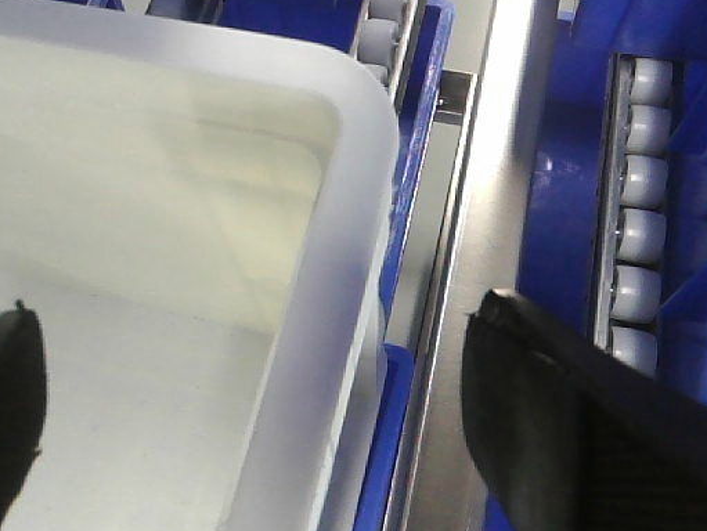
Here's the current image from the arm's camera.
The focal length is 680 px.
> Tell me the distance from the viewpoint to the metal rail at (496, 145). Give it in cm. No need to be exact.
37
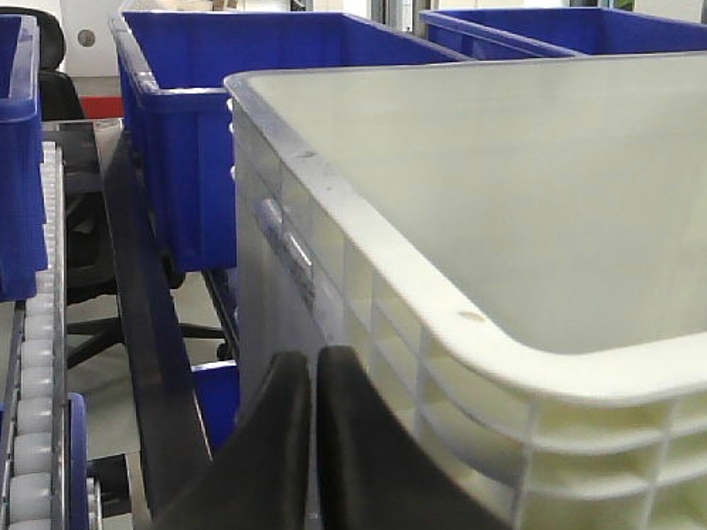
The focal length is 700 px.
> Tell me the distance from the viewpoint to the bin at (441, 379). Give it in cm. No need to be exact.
16
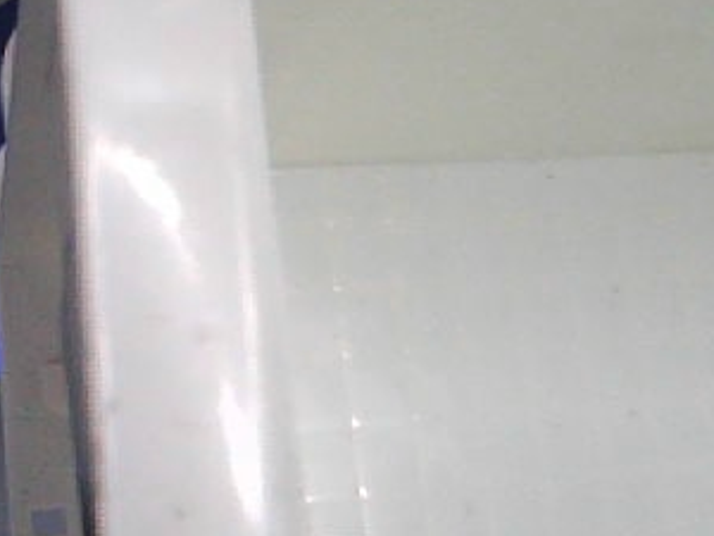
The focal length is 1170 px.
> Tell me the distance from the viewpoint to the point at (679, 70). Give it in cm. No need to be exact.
32
